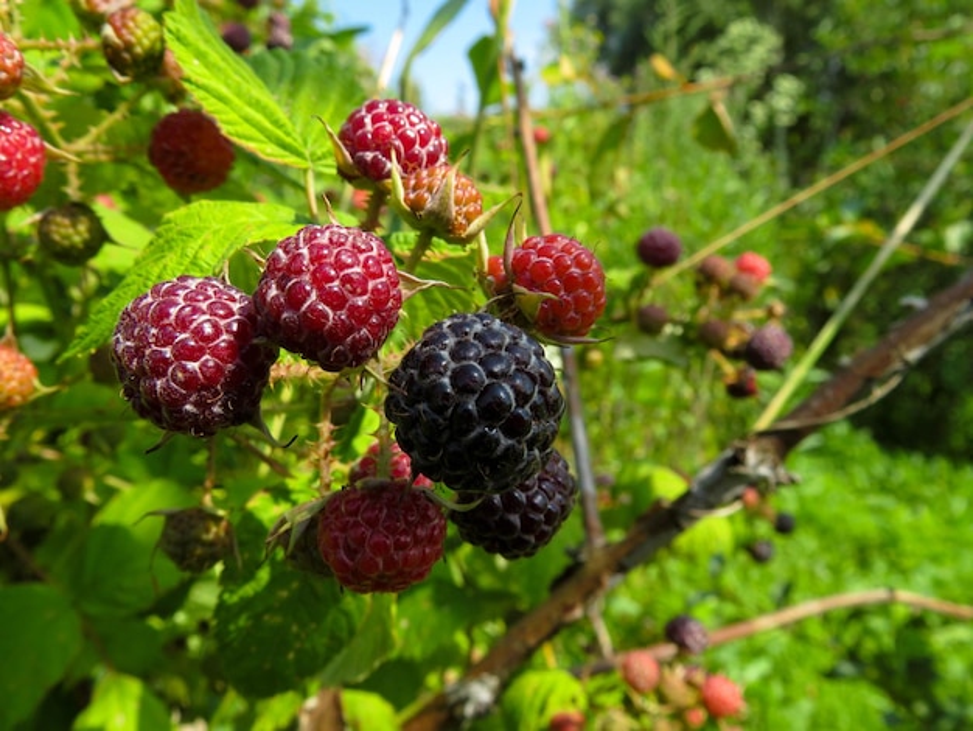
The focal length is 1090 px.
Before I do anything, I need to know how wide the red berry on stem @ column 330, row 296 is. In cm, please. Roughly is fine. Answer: About 1 cm.
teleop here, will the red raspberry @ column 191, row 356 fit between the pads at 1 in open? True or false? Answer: True.
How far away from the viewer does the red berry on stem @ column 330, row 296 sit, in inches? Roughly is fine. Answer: About 3 in.
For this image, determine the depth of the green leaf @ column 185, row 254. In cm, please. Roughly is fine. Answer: About 10 cm.
